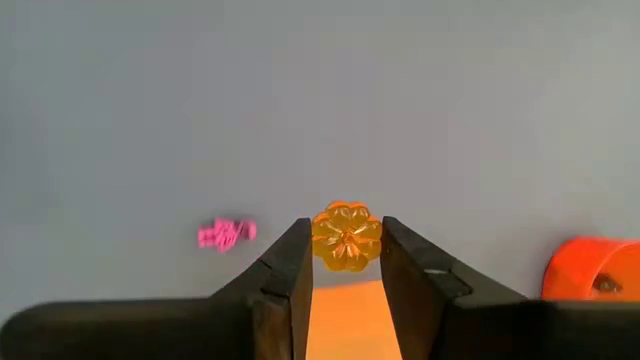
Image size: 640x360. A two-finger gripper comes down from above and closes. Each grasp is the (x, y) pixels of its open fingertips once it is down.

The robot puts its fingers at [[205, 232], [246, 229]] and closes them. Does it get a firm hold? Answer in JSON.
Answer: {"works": false, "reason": "too_narrow"}

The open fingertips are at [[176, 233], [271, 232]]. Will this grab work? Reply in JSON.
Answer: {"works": true}

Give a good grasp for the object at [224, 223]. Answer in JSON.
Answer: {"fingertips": [[222, 262], [230, 200]]}

